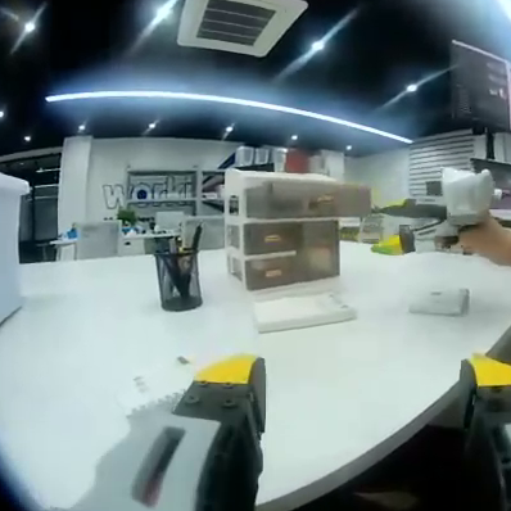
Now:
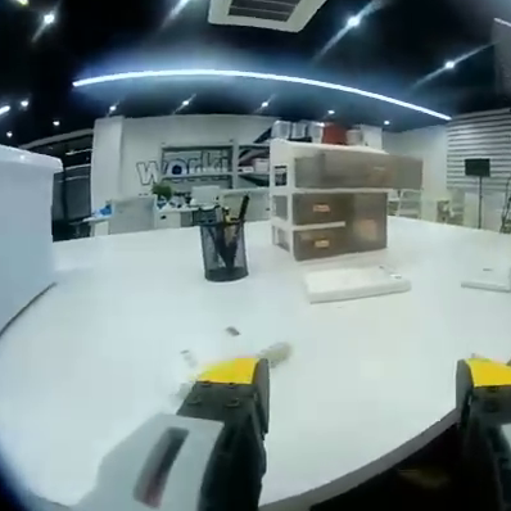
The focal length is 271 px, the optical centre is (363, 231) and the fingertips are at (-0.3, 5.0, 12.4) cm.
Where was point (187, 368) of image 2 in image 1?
[138, 393]
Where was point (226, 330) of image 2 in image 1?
[177, 359]
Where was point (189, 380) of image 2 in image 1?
[139, 405]
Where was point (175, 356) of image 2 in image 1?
[129, 383]
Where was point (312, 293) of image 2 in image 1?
[260, 323]
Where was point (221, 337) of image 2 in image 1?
[172, 365]
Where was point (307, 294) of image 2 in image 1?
[256, 324]
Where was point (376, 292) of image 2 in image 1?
[322, 321]
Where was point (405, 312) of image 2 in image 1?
[351, 339]
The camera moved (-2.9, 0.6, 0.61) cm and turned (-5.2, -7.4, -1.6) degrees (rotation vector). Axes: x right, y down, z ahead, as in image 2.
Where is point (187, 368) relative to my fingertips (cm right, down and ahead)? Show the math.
Match in image 1: (138, 393)
Lens distortion: too large to triangulate
Depth ≈ 16.7 cm
Right of the camera ≈ -14.5 cm
Down from the camera ≈ 11.3 cm
Offset = (right, down, depth) − fingertips = (-14.5, 11.3, 16.7) − (-0.3, 5.0, 12.4) = (-14.2, 6.3, 4.3) cm
Between the fingers? no
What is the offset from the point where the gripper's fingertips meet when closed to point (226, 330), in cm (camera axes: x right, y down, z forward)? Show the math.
Match in image 1: (177, 359)
Lens distortion: too large to triangulate
Depth ≈ 22.9 cm
Right of the camera ≈ -13.5 cm
Down from the camera ≈ 9.8 cm
Offset = (right, down, depth) − fingertips = (-13.5, 9.8, 22.9) − (-0.3, 5.0, 12.4) = (-13.2, 4.8, 10.5) cm
Between the fingers? no
